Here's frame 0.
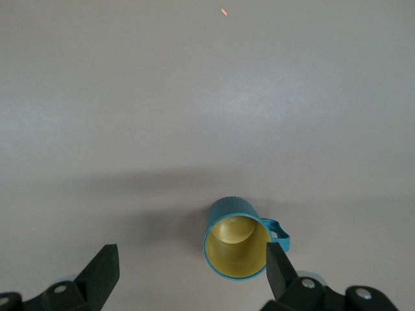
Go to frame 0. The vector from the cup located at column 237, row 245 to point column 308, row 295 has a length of 28cm.
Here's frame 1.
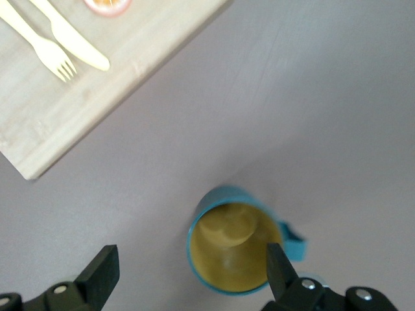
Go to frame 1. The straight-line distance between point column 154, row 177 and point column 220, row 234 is 10cm.
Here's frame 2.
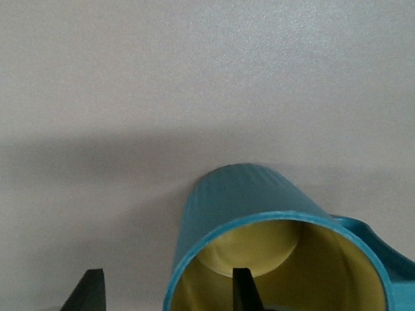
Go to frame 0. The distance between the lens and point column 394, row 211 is 37cm.
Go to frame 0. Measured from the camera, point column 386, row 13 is 35cm away.
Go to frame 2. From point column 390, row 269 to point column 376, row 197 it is 7cm.
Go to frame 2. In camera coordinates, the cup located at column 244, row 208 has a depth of 13cm.
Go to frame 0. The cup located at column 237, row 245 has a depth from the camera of 37cm.
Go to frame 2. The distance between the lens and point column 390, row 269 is 15cm.
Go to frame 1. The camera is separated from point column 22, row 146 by 29cm.
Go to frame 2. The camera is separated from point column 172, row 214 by 21cm.
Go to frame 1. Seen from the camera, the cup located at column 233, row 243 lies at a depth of 29cm.
